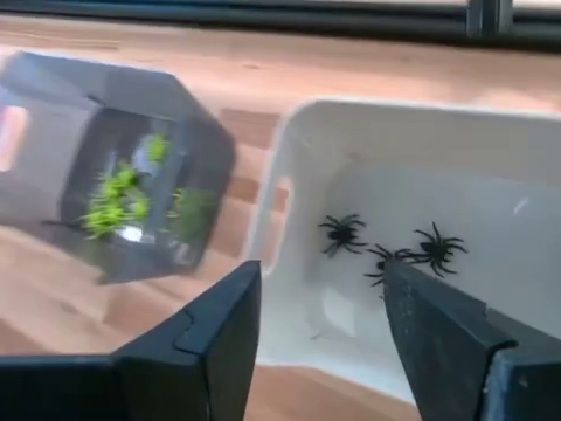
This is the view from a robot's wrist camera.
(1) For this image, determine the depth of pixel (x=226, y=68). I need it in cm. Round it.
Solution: 33
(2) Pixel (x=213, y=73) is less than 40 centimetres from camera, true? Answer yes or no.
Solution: yes
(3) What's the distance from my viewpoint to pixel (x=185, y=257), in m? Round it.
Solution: 0.28
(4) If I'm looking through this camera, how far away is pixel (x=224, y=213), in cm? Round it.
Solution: 30
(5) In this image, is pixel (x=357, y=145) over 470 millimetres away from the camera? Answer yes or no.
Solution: no
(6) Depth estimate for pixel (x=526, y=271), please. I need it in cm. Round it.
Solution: 21
